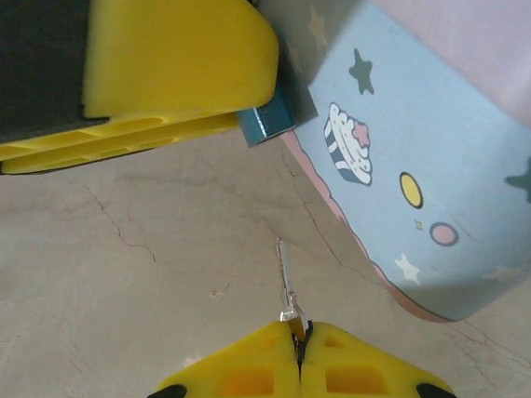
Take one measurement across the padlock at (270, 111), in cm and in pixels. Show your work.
Physical span ≈ 1.2 cm
Endpoints: (240, 126), (287, 104)
Span in the image = √((287 - 240)² + (126 - 104)²) = 52 px
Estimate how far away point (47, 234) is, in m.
0.203
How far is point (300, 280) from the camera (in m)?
0.143
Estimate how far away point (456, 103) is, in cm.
4.4
